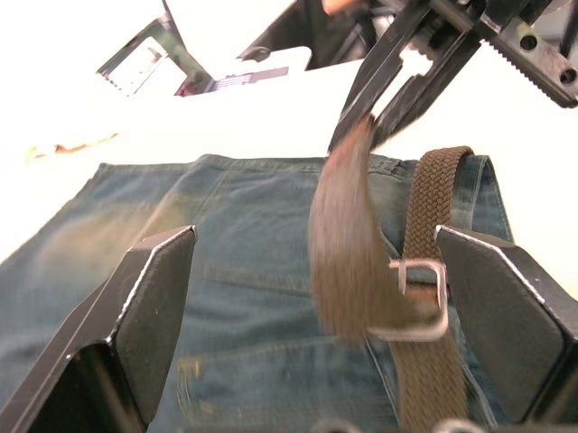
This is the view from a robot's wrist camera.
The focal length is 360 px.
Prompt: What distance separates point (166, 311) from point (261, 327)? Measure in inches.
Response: 6.9 inches

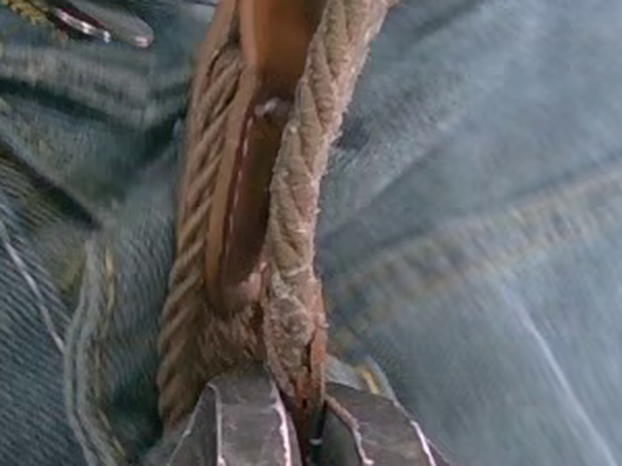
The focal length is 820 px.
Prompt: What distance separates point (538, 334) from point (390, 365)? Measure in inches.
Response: 1.5 inches

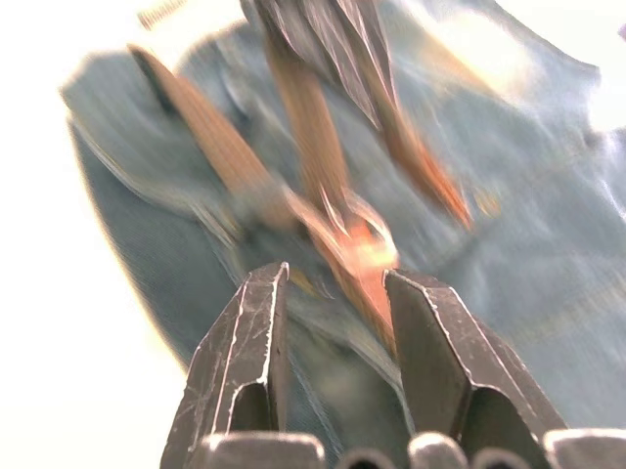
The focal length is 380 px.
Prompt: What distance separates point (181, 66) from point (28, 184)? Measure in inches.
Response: 4.6 inches

